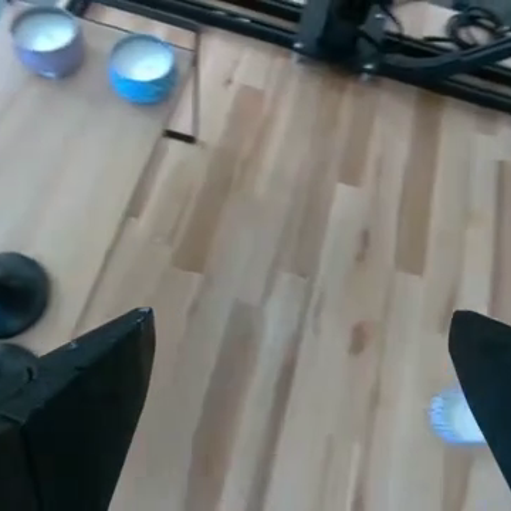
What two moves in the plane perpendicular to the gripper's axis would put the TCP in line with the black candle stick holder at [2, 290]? Left by 205 mm; down by 82 mm.
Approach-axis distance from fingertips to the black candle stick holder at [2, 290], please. Approximately 215 mm.
